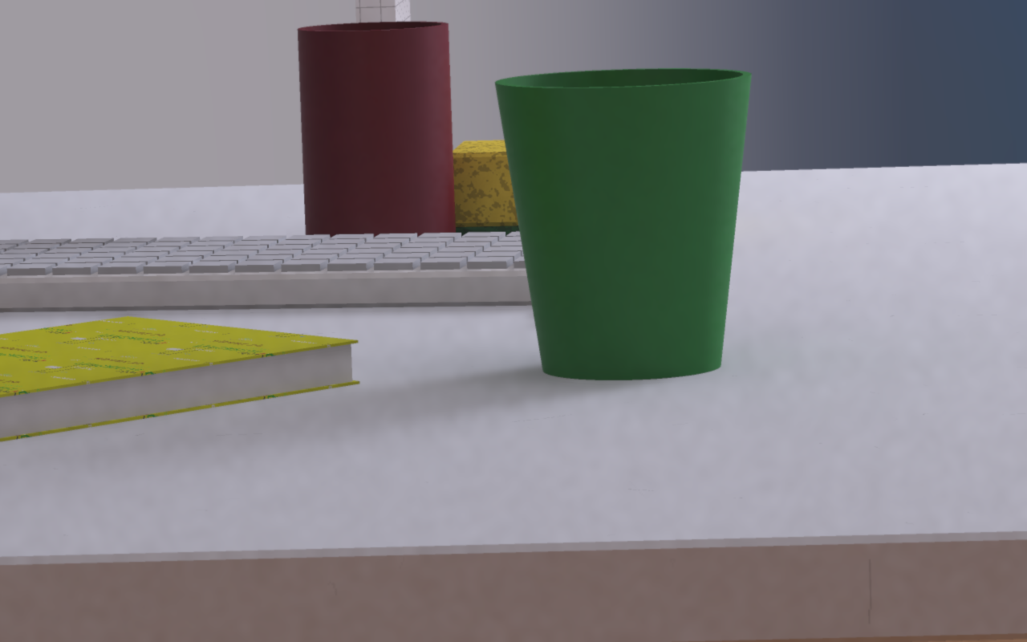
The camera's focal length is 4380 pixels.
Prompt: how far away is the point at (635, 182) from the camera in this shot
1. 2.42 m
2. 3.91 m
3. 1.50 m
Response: 3. 1.50 m

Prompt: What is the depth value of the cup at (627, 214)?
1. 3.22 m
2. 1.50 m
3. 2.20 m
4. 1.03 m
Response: 2. 1.50 m

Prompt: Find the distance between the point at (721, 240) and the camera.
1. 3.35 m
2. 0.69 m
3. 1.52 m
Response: 3. 1.52 m

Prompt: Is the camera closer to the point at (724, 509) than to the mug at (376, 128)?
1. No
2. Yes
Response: 2. Yes

